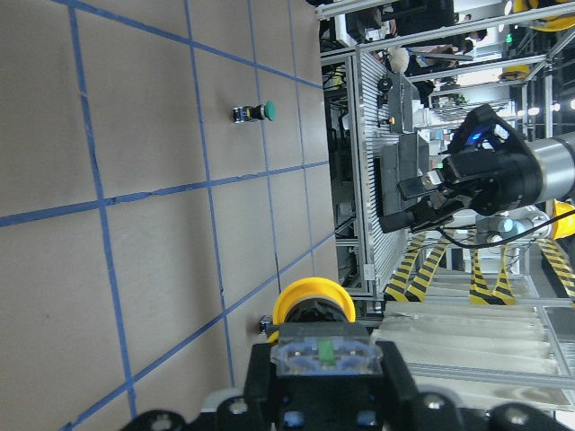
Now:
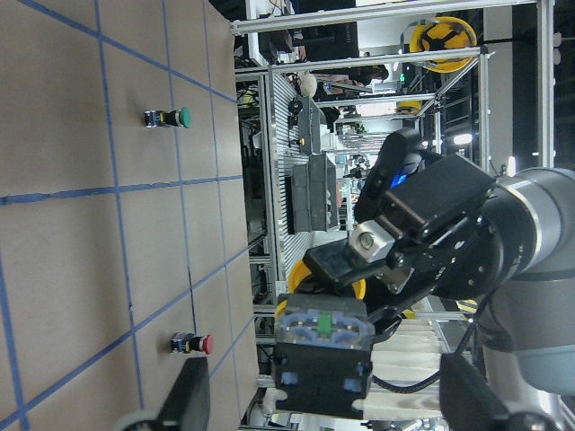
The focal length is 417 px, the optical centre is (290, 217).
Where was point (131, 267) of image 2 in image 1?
[222, 255]
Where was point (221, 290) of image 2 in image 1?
[307, 275]
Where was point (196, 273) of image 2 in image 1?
[282, 259]
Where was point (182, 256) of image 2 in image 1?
[269, 243]
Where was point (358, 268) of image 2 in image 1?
moved
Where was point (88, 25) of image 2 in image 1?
[180, 34]
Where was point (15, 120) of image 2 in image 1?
[120, 129]
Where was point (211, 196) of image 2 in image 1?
[297, 183]
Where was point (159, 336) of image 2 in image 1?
[248, 318]
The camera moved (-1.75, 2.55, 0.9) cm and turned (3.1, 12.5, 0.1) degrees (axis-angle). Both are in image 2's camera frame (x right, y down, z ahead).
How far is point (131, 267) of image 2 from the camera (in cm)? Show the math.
Match in image 1: (222, 255)
Lens distortion: small
With the camera's turn undone = (222, 255) rotated by (-3.1, -12.5, -0.1) degrees = (123, 281)
Shift in y = 281 - 267 = 14 px
Pixels from centre = 281 - 217 = 64 px
Depth = (focal length · move down - pixels from centre · move ahead) / shift = (417 · 2.55 - 64 · 0.9) / 14 = (1063.35 - 57.6) / 14 = 1005.75 / 14 = 71.8 cm
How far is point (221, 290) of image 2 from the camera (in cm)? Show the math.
Match in image 1: (307, 275)
Lens distortion: small
With the camera's turn undone = (307, 275) rotated by (-3.1, -12.5, -0.1) degrees = (215, 299)
Shift in y = 299 - 290 = 9 px, too small to triangulate
Depth by eye ≈ 114.5 cm
